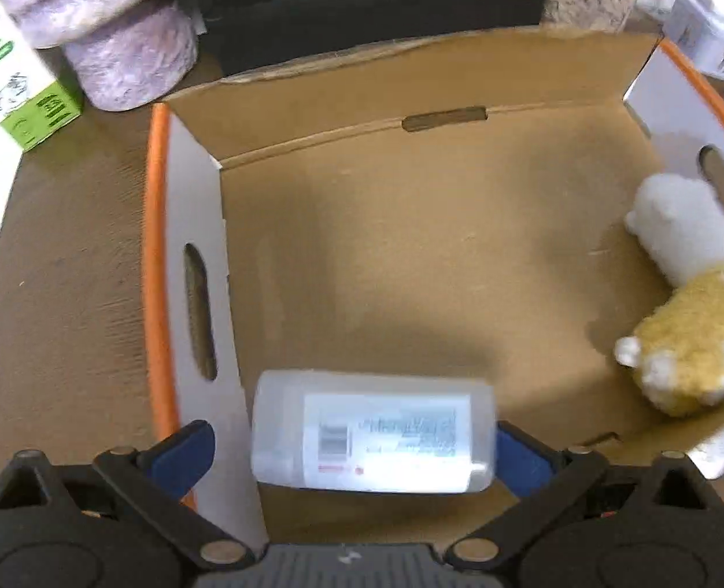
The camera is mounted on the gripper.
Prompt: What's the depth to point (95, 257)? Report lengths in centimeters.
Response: 25.0

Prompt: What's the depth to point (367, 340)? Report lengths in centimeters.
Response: 21.5

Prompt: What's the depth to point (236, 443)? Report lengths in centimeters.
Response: 18.1

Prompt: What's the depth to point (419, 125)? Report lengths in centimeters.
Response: 26.1

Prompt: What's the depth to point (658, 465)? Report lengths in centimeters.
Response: 7.7

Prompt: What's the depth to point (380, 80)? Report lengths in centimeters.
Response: 22.7

